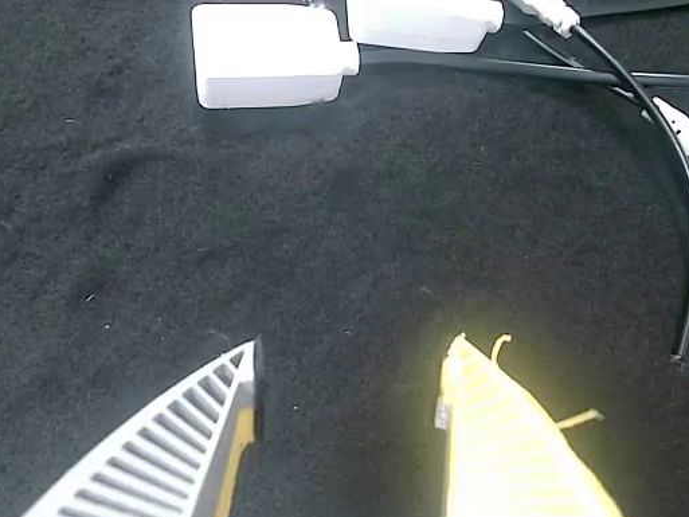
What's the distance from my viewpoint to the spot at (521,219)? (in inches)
Measured from the camera, the spot at (521,219) is 8.2 inches away.

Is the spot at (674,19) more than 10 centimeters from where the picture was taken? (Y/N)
Y

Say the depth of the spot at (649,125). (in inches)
In camera coordinates, the spot at (649,125) has a depth of 8.9 inches.

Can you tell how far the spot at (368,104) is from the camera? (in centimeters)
The z-distance from the camera to the spot at (368,104) is 21.8 centimeters.

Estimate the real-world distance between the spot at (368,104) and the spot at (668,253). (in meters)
The segment joining the spot at (368,104) and the spot at (668,253) has a length of 0.113 meters.

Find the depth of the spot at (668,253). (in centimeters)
The spot at (668,253) is at a depth of 21.0 centimeters.

